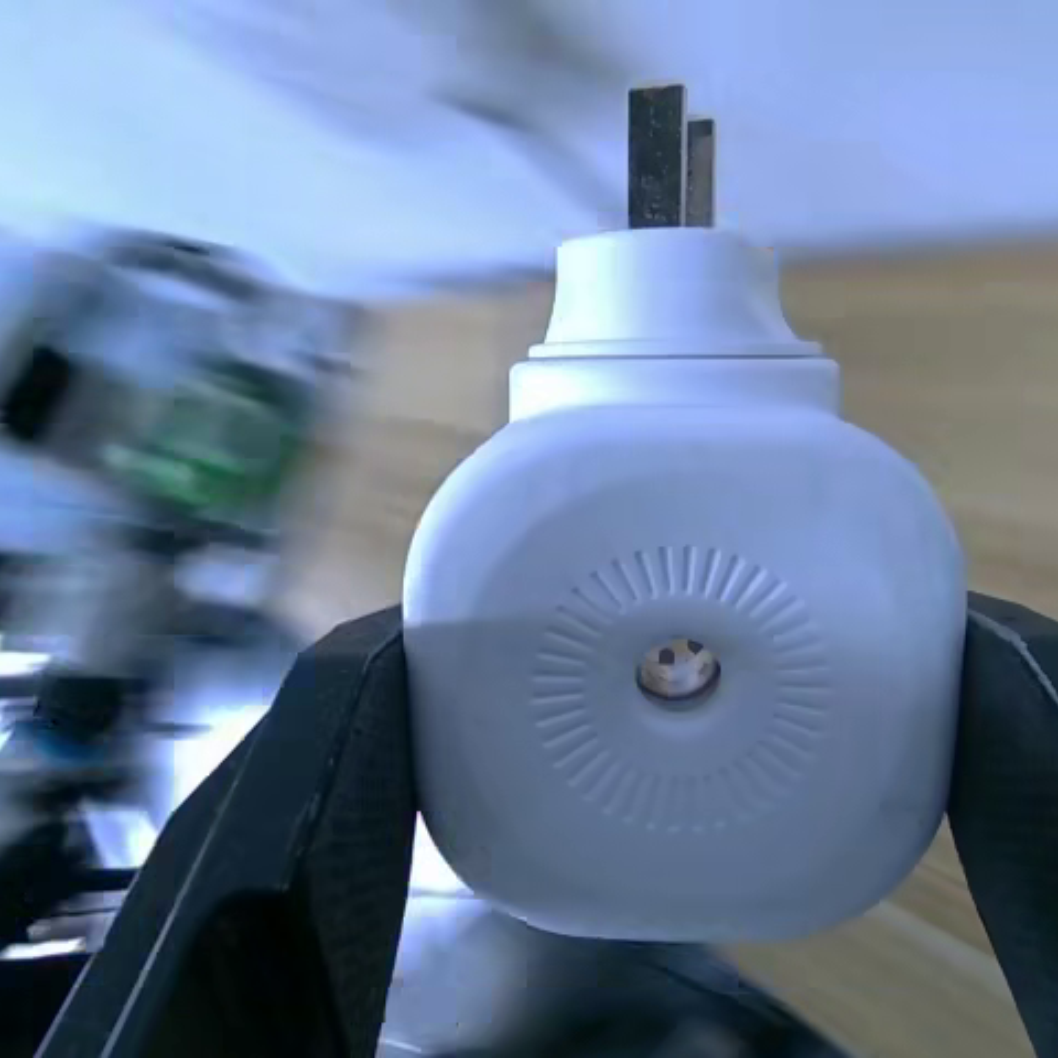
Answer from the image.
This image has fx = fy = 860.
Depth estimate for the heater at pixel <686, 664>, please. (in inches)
3.5 in from the camera.

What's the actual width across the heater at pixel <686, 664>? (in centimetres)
Around 5.1 cm across.

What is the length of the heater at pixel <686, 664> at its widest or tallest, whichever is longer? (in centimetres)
I'd guess 9.0 cm.

